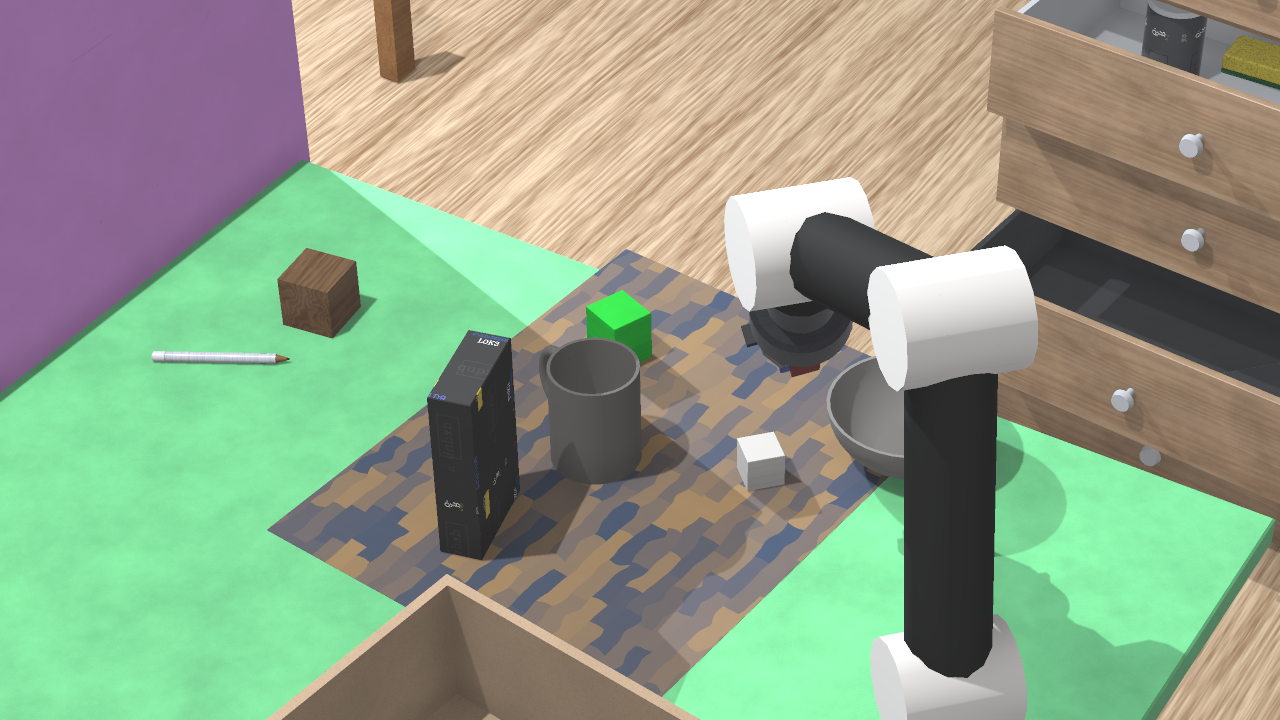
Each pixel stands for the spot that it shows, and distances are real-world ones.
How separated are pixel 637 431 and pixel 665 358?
155mm

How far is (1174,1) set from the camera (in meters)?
3.05

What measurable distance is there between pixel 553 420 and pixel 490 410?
0.12 metres

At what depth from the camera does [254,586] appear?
2122 millimetres

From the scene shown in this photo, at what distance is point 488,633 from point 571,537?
0.766 feet

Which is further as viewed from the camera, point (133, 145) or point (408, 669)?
point (133, 145)

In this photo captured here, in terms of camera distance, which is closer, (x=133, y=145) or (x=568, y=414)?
(x=568, y=414)

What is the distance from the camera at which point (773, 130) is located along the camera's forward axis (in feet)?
13.18

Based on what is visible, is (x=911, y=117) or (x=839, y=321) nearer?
(x=839, y=321)

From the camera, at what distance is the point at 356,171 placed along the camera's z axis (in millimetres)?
3948

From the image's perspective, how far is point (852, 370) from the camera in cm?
224.9

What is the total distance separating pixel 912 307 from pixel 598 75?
8.587 feet

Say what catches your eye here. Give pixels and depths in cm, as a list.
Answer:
- pen (217, 357): 234.8 cm

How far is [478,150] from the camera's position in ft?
13.08

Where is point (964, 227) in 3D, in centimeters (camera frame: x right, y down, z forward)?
(48.1, -19.6, 380.8)

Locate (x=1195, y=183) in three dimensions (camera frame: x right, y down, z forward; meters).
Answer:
(0.652, -0.207, 3.018)

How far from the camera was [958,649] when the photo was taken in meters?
1.72

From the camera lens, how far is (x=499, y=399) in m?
2.11
